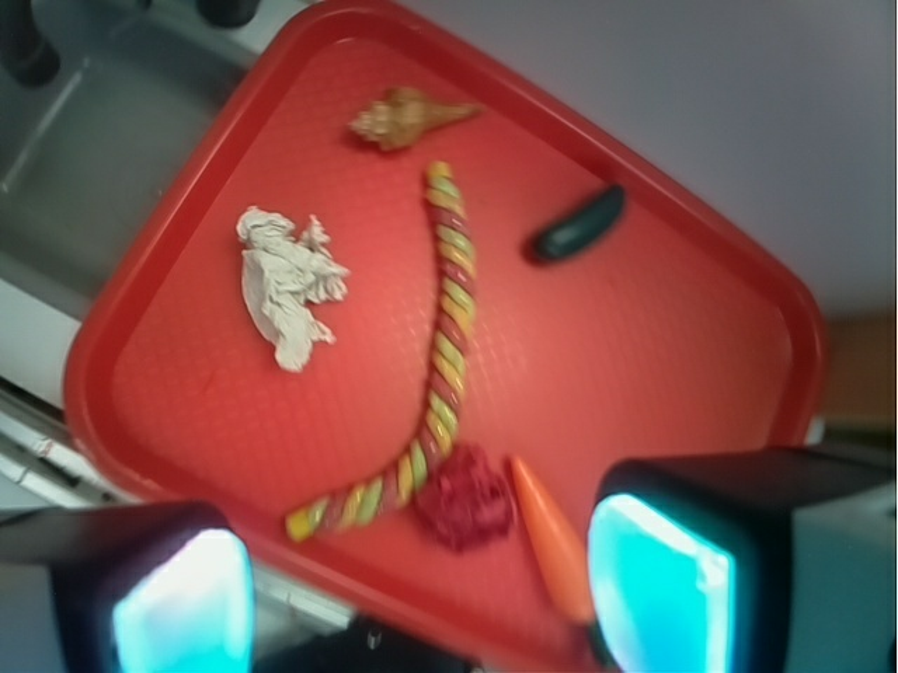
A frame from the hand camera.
Is the toy carrot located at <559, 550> over 2.1 inches wide?
Options: No | Yes
No
Is the red tray located at <671, 340> down or up from the toy carrot, going by the image?
Options: up | down
up
Toward which side of the image, left or right, must the red tray located at <671, 340> move to be horizontally centred?
Options: left | right
left
